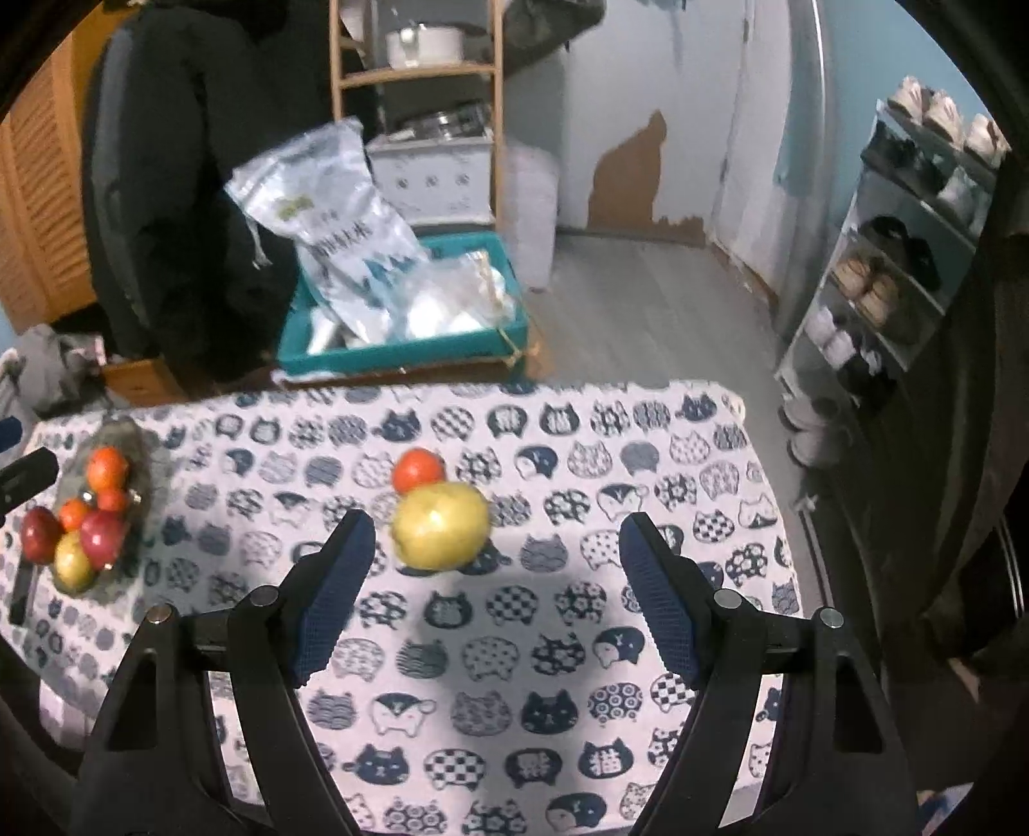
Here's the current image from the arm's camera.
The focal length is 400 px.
[request] Which is true of the large yellow-green fruit near (441, 523) compared with the teal box near (480, 343): it is farther from the camera, or it is closer to the camera?
[reply] Closer
[request] Is the large yellow-green fruit near (441, 523) thinner than 20 cm across? True or false?
[reply] True
[request] The teal box near (480, 343) remains still. In the picture, must the large yellow-green fruit near (441, 523) travel down or up to get to it?
[reply] Up
